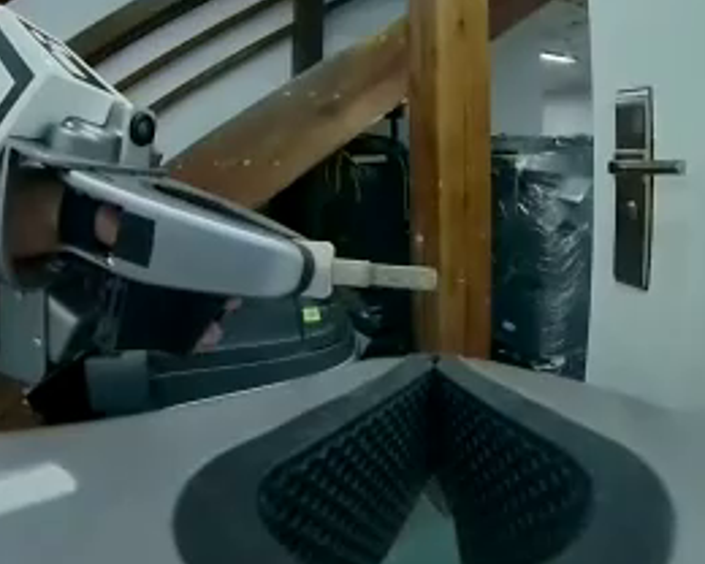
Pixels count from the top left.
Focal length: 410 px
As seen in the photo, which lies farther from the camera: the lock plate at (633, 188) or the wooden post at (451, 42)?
wooden post
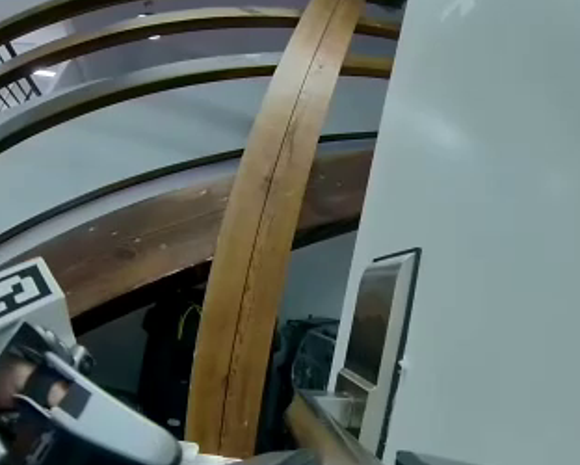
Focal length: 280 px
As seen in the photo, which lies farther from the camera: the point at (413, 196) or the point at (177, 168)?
point at (177, 168)
